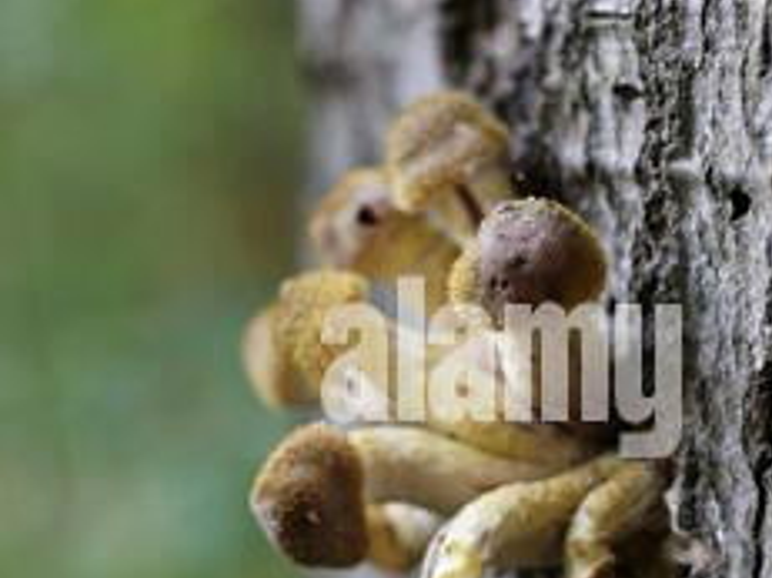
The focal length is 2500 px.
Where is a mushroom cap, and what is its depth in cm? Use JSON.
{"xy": [529, 258], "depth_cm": 31.7}
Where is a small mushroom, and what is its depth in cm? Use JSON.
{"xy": [359, 482], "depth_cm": 34.2}
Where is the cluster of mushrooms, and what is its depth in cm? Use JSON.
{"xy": [446, 449], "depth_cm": 35.0}
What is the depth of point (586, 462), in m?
0.35
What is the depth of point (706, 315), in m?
0.34
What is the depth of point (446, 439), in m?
0.35
